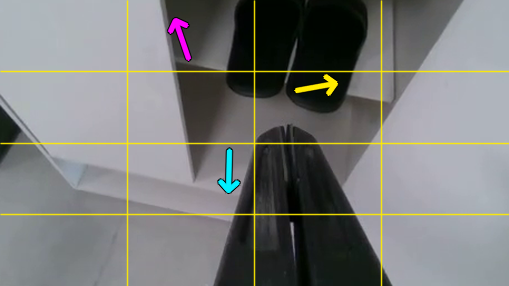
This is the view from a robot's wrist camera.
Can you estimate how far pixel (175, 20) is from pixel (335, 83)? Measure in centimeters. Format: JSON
{"result_cm": 24.9}

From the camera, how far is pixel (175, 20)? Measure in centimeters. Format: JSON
{"result_cm": 53.9}

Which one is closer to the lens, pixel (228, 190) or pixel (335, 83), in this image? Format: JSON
{"result": "pixel (335, 83)"}

